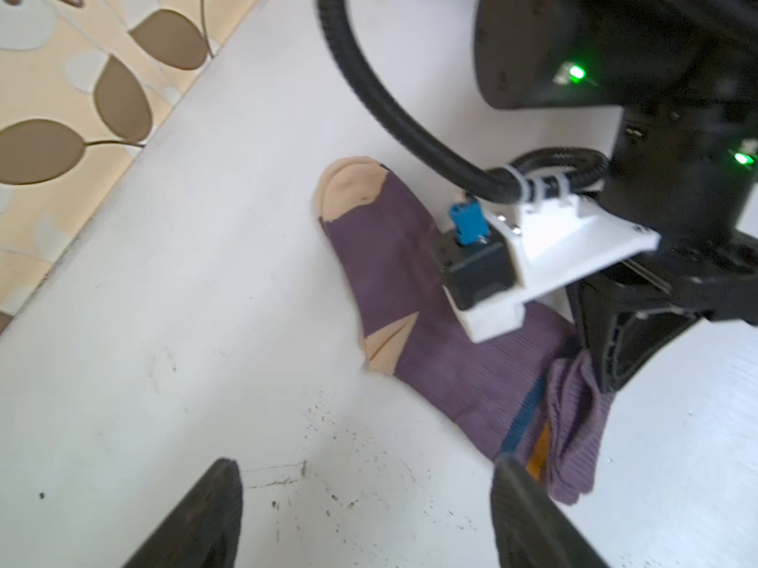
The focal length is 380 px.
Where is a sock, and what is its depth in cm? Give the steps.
Pixel: (516, 390)
Edge pixels: (320, 219), (597, 453)
Size in the image = sqrt((597 - 320)^2 + (453 - 219)^2) = 363 px
Actual size ≈ 26.3 cm
Distance from the camera = focal length * actual size / size in the image = 380 * 26.3 / 363 = 27.5 cm
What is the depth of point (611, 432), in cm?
23.6
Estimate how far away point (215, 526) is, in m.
0.079
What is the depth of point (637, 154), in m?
0.172
